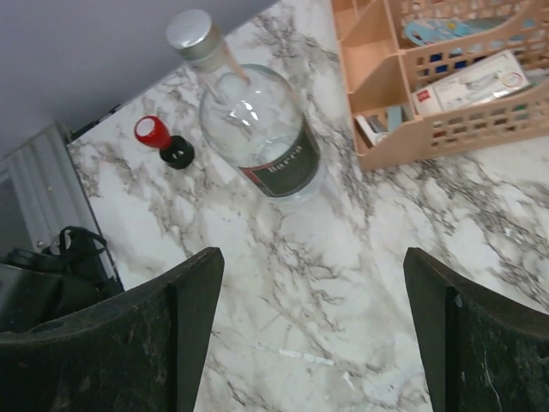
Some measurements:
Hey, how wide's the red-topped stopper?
0.033 m
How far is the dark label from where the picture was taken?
0.365 m
